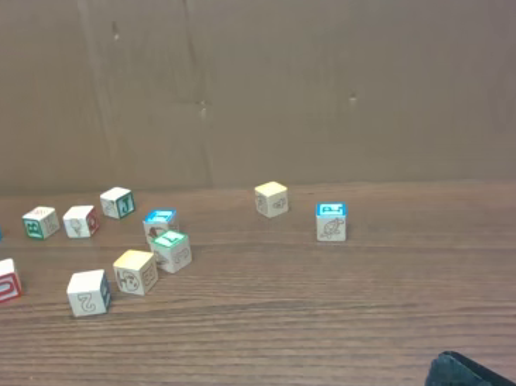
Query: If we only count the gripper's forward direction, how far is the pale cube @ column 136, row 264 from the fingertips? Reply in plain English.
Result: The remaining forward travel before the fingers are even with the pale cube @ column 136, row 264 is 30.4 centimeters.
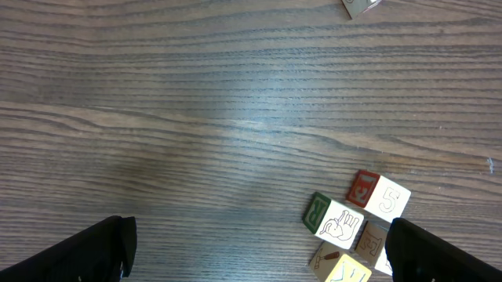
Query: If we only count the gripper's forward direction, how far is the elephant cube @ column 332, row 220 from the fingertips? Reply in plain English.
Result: The remaining forward travel before the fingers are even with the elephant cube @ column 332, row 220 is 7.4 centimeters.
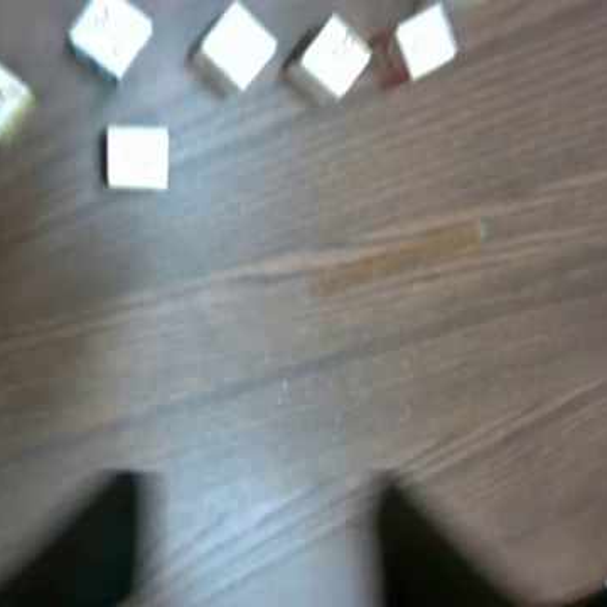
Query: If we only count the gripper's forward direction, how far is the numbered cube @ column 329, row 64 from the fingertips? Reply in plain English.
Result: The remaining forward travel before the fingers are even with the numbered cube @ column 329, row 64 is 24.8 centimeters.
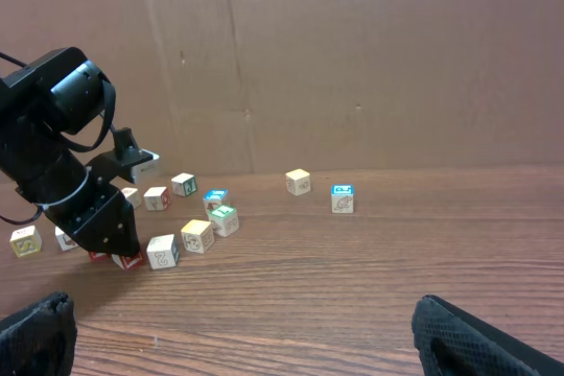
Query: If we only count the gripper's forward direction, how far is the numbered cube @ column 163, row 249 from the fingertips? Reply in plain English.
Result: The remaining forward travel before the fingers are even with the numbered cube @ column 163, row 249 is 26.9 centimeters.
